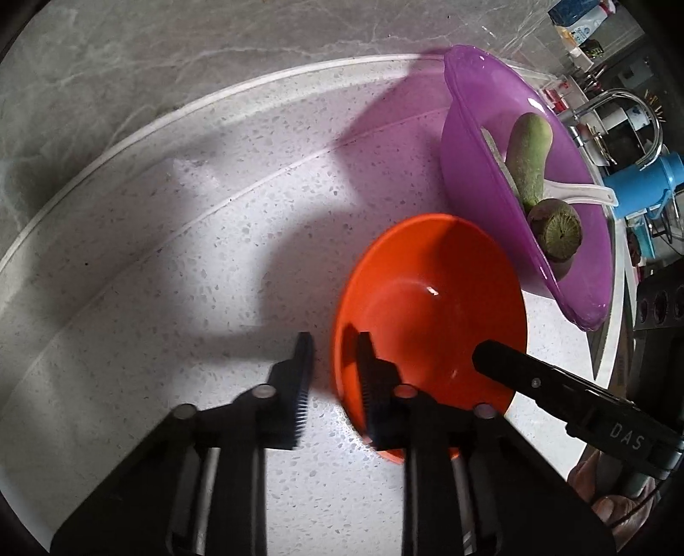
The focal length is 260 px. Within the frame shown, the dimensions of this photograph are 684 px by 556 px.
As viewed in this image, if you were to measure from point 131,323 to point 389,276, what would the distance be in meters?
0.14

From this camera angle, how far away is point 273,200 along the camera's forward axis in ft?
0.46

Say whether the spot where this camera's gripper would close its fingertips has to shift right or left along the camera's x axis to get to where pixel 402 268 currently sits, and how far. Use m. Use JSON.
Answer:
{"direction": "right", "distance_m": 0.035}

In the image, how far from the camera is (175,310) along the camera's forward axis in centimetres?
11.5

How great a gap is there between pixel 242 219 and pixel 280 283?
0.04m

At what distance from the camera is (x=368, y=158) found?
16.9 centimetres

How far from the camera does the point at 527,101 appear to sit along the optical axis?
0.558 ft

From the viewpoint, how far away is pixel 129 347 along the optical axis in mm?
102

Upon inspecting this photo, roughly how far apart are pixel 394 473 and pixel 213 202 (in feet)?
0.66

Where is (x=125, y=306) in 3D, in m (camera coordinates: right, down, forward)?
(-0.115, 0.014, 0.105)

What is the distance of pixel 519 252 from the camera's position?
0.12m

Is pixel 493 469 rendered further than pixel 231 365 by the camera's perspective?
No

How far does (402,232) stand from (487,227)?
63 millimetres

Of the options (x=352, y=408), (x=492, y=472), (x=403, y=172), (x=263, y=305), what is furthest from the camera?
(x=403, y=172)

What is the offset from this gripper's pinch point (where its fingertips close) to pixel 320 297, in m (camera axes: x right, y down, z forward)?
(-0.010, -0.025, 0.011)

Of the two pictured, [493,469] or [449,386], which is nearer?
[493,469]

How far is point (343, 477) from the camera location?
12.8 cm

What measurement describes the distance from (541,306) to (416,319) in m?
0.18

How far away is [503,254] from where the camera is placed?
0.422ft

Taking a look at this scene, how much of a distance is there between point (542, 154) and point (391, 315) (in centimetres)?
19.4

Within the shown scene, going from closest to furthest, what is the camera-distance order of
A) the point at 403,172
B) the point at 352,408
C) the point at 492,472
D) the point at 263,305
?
the point at 492,472 → the point at 352,408 → the point at 263,305 → the point at 403,172

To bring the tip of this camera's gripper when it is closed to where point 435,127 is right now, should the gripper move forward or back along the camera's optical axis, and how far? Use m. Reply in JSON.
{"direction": "forward", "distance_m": 0.074}

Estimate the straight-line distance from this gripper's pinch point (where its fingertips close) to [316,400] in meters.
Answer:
0.03

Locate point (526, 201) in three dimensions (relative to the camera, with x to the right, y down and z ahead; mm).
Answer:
(146, -61, 163)

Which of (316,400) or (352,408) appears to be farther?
(316,400)

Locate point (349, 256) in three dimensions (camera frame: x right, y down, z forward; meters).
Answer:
(0.005, -0.013, 0.151)

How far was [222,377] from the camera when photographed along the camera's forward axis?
117mm
